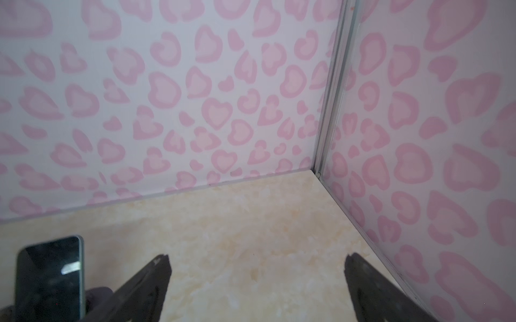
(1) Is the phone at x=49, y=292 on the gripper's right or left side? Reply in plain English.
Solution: The side of the gripper that the phone at x=49, y=292 is on is the left.
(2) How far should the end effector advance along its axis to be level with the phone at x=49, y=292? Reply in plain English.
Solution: In the pointing direction, the distance still to close between the jaws and the phone at x=49, y=292 is 8.1 cm.
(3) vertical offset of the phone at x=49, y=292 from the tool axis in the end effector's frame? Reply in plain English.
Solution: In the gripper frame, the vertical correction needed to align with the phone at x=49, y=292 is 16.4 cm down.
